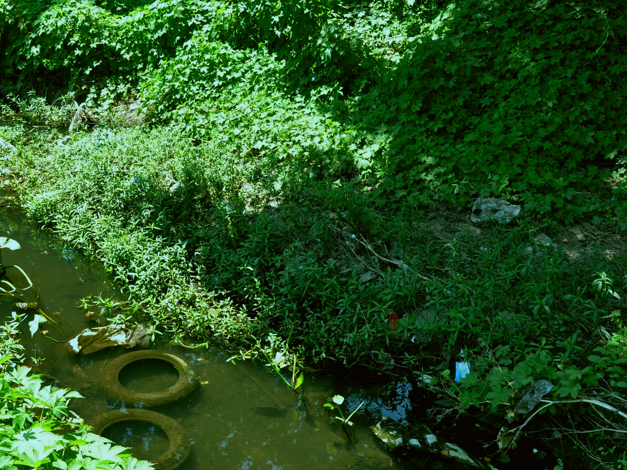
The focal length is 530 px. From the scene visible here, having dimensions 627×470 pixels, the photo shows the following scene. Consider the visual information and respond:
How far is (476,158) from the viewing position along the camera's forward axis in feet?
19.0

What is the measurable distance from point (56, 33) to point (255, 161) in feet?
17.7

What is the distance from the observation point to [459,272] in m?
4.84

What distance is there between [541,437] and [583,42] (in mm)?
4532

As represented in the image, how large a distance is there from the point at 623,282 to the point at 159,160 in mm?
5055

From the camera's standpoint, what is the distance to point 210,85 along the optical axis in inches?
303

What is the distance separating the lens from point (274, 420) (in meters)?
3.90

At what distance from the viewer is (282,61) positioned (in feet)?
25.1

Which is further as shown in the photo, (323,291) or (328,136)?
(328,136)

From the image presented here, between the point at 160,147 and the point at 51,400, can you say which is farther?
the point at 160,147

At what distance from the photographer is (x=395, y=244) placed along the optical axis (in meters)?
5.18

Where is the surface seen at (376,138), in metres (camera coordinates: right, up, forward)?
(0.74, 1.15, 6.28)

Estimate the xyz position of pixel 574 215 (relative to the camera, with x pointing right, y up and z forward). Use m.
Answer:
(2.53, 0.19, 5.30)

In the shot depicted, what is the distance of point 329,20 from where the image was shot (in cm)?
752

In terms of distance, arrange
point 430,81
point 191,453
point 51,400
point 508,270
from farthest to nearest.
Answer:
point 430,81
point 508,270
point 191,453
point 51,400

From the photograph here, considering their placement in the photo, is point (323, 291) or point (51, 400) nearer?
point (51, 400)

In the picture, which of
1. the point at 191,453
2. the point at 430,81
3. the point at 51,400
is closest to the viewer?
the point at 51,400

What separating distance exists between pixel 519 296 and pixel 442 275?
2.22 feet

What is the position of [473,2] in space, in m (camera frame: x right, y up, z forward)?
(2.07, 3.03, 6.99)

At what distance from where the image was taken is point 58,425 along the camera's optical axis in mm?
2868

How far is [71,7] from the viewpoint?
924 centimetres

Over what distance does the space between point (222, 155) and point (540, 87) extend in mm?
3713

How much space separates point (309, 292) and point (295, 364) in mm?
695
